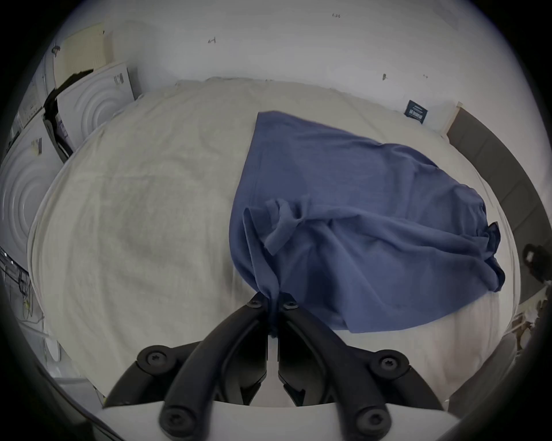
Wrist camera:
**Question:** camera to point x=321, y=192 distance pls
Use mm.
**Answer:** 180 millimetres

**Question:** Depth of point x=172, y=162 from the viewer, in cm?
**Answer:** 20.3 centimetres

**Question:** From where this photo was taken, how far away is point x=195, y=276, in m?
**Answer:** 0.127 metres

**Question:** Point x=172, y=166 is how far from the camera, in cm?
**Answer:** 19.9 centimetres

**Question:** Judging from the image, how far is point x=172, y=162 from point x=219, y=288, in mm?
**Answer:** 195 millimetres

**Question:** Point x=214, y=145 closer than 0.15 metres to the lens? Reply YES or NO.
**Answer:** NO

